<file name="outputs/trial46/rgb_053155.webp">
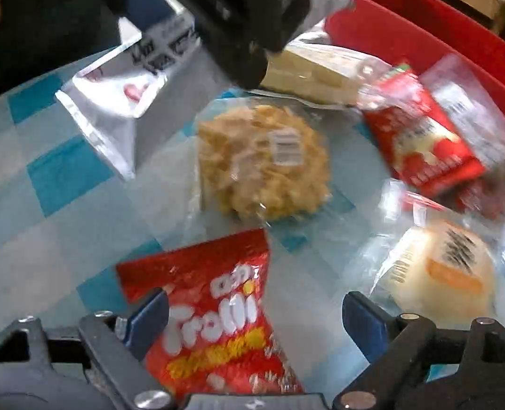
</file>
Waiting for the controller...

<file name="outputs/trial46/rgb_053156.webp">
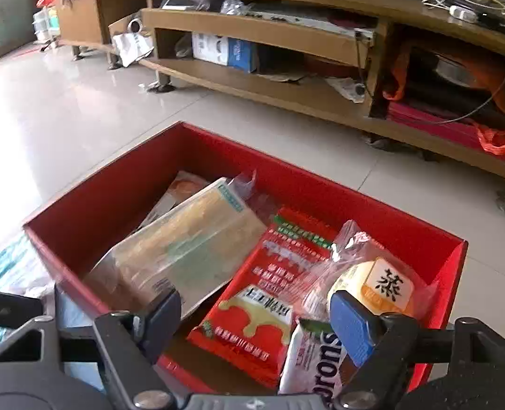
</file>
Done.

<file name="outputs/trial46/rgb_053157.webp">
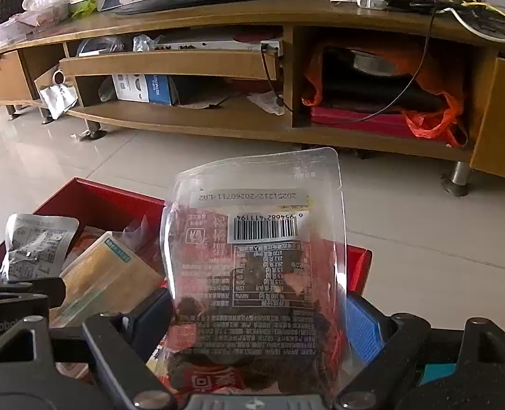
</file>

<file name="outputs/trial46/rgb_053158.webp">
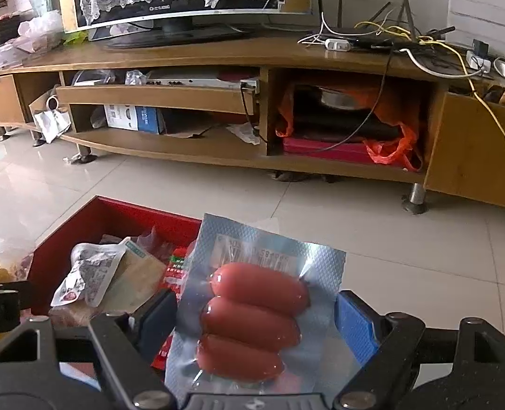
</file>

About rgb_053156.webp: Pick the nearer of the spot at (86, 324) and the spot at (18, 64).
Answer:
the spot at (86, 324)
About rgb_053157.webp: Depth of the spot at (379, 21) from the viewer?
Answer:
55.1 cm
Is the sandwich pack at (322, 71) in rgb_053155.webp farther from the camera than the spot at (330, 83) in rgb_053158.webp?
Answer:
no
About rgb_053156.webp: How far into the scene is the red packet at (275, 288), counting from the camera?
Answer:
23.4 cm
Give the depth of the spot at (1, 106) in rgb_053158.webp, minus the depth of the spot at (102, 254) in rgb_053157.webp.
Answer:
102.7 cm
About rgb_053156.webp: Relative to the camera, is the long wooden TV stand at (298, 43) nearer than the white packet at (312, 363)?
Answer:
no
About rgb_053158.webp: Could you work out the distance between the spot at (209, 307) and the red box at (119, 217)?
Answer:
31.5 cm
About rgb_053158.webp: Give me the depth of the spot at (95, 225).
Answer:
41.3 cm
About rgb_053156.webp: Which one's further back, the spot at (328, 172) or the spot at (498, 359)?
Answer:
the spot at (328, 172)
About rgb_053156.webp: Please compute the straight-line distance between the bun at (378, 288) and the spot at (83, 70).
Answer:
160.2 cm
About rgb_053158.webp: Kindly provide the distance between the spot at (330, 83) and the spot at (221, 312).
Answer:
76.5 cm
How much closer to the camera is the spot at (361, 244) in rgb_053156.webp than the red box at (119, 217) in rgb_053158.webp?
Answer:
18.9 cm
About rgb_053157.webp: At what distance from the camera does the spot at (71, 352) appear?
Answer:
7.8 cm
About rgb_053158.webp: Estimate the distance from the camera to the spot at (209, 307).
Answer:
13.3 cm
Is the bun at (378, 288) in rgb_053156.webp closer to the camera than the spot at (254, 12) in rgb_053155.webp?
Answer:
no
